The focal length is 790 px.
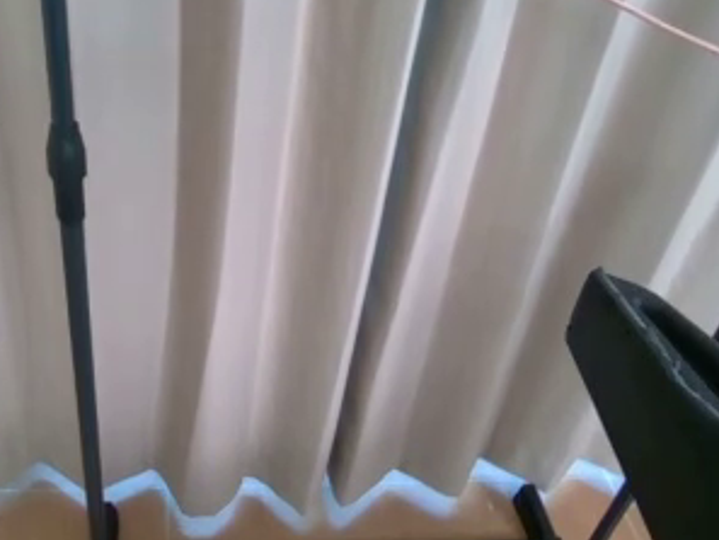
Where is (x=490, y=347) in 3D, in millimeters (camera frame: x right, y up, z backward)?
(190, -117, -1235)

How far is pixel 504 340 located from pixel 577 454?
0.366m

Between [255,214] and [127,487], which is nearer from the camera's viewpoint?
[255,214]

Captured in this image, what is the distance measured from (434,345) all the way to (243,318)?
1.048 ft

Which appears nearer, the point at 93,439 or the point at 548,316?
the point at 93,439

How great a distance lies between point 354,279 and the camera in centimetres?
108.1

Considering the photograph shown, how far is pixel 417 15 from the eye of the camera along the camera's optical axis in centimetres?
85.6

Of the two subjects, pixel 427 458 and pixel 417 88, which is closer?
pixel 417 88

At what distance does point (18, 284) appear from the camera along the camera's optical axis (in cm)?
107.8

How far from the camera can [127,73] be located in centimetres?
88.5

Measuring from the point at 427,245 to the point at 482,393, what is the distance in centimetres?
31.9

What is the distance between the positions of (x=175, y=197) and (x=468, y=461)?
728 millimetres

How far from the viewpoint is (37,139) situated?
0.917 m

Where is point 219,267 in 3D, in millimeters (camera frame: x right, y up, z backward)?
(-185, 4, -1030)

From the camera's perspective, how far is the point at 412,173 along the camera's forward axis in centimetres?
100.8

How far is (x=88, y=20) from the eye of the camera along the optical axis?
830 millimetres

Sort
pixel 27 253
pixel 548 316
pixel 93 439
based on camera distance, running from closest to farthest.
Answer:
1. pixel 93 439
2. pixel 27 253
3. pixel 548 316

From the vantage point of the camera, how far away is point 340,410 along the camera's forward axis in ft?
4.210

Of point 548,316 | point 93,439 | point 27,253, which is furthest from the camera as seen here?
point 548,316

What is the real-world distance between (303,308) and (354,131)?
0.293 m

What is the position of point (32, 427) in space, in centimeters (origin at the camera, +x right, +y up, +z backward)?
(-55.6, -26.6, -127.5)

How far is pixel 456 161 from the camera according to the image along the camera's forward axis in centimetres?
104.1

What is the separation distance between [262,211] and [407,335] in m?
0.316
